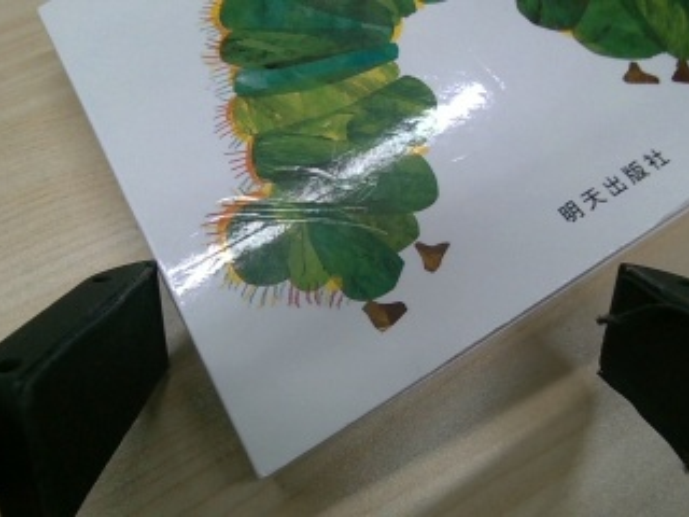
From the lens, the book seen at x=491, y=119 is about 104 mm away.
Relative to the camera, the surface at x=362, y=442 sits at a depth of 93 mm.
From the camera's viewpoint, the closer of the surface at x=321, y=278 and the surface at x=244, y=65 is the surface at x=321, y=278.
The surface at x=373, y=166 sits 101 mm from the camera.
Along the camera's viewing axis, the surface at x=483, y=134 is 104 mm out.
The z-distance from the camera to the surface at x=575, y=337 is 106 mm.
